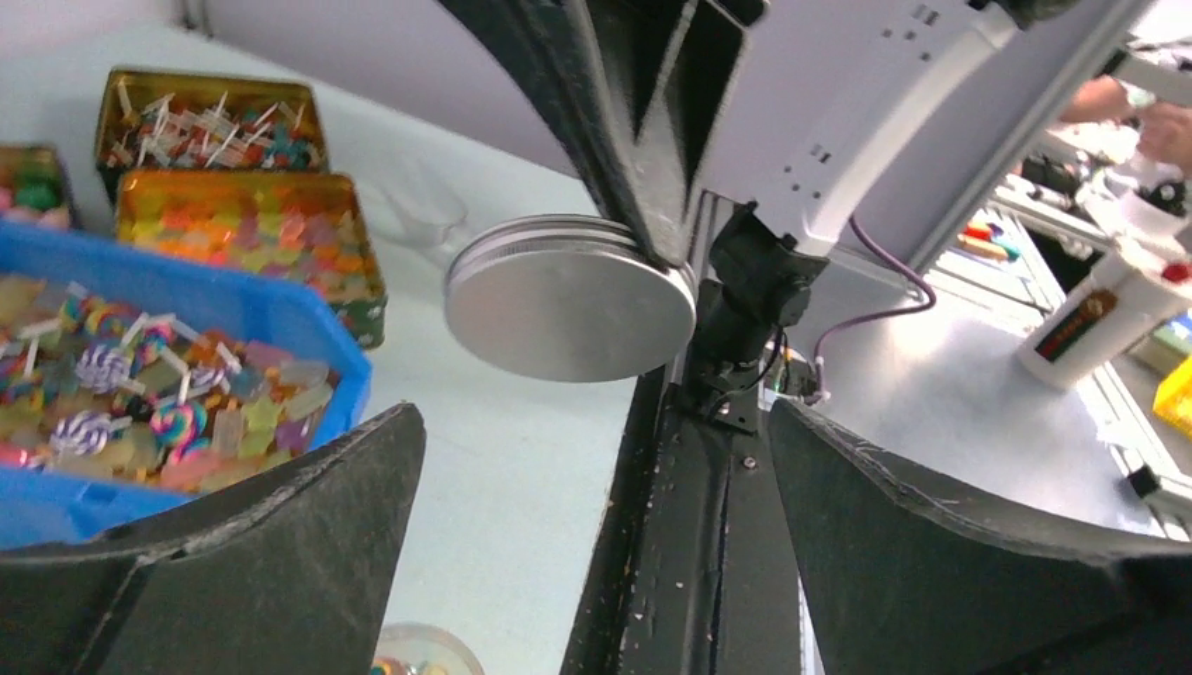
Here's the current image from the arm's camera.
Measured across, the round metal lid seen at x=568, y=312 comes to 75 mm.
The camera is separated from the blue bin by 243 mm.
The direct distance between the blue bin seen at x=59, y=506 and the round metal lid seen at x=568, y=312 works out to 230 mm.
